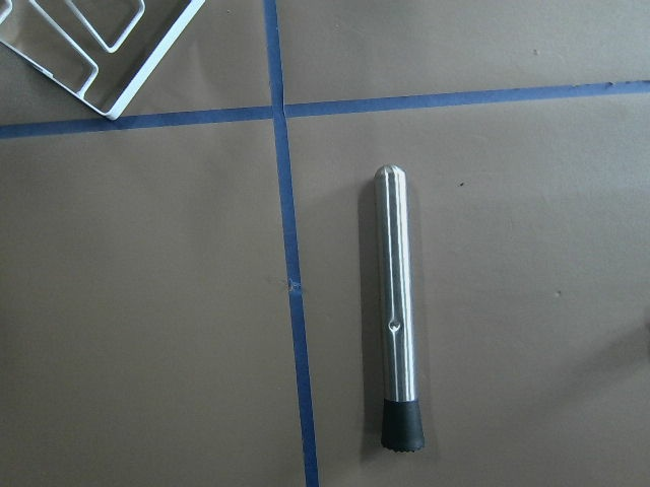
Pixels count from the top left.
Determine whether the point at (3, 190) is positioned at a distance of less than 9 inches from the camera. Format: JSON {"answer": false}
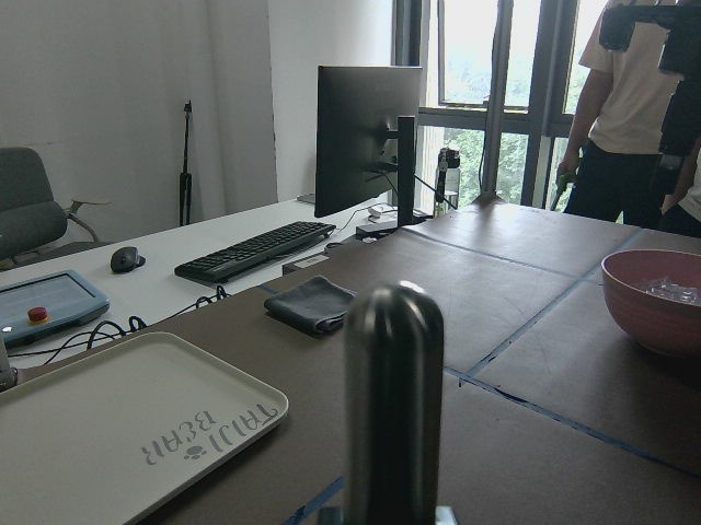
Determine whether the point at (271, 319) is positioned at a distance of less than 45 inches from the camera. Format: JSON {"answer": true}
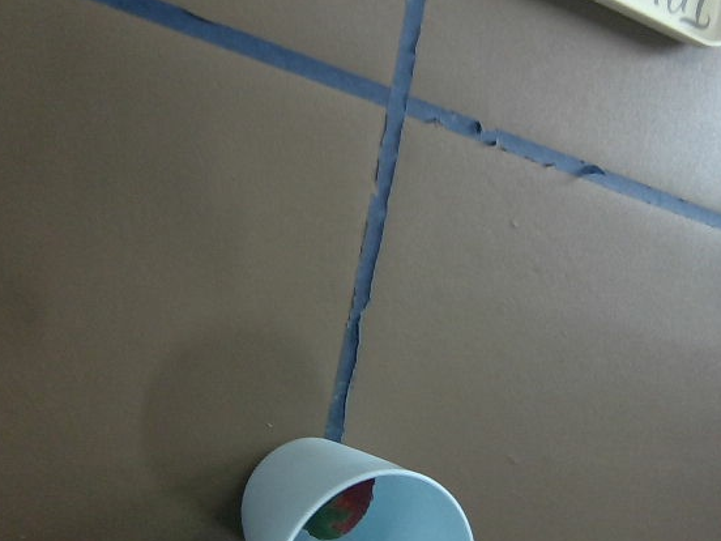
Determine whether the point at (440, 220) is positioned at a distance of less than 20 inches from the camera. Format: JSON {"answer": true}
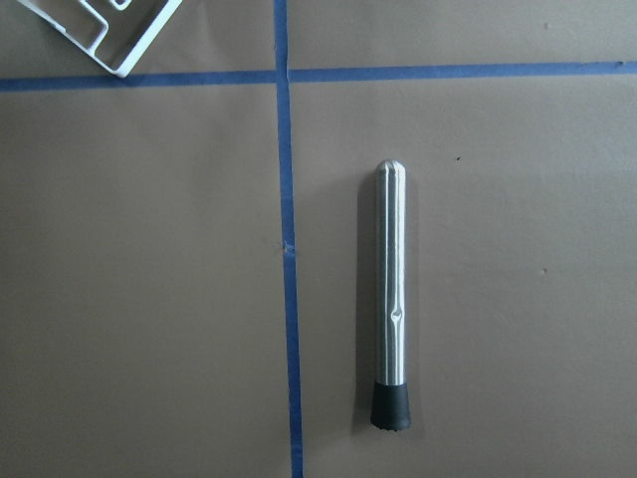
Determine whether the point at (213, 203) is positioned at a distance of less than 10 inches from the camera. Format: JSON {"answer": false}
